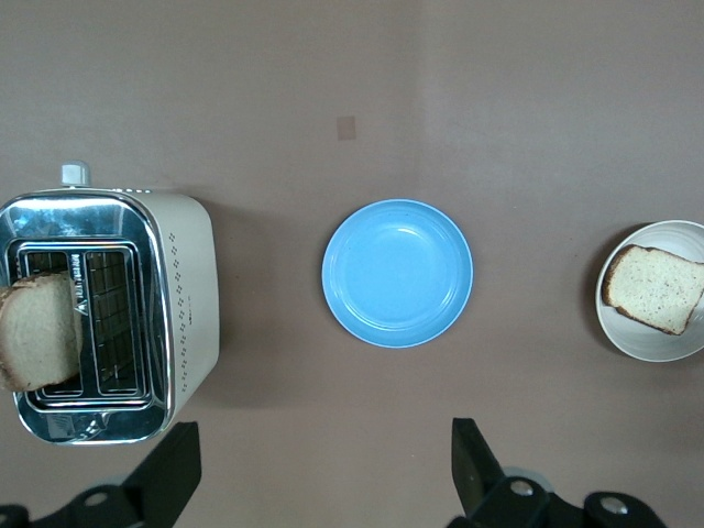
1. Which is the more faraway one, pixel (118,494) or the blue plate at pixel (397,274)?
The blue plate at pixel (397,274), by depth.
2. How far off is pixel (494,343) from whoever took this picture?
It's roughly 60.3 cm from the lens.
3. I'd like the distance from the camera to pixel (649,351).
59.4 cm or so.
